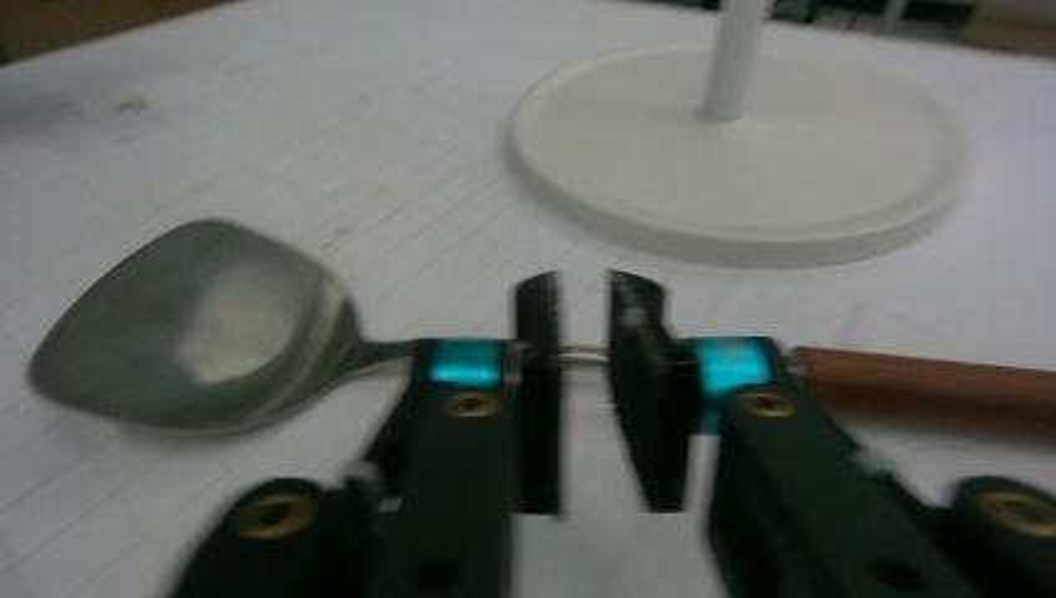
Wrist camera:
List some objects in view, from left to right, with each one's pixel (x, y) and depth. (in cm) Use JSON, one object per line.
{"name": "metal spoon", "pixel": [207, 325], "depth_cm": 16.3}
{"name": "white round stand", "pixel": [830, 160], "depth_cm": 22.5}

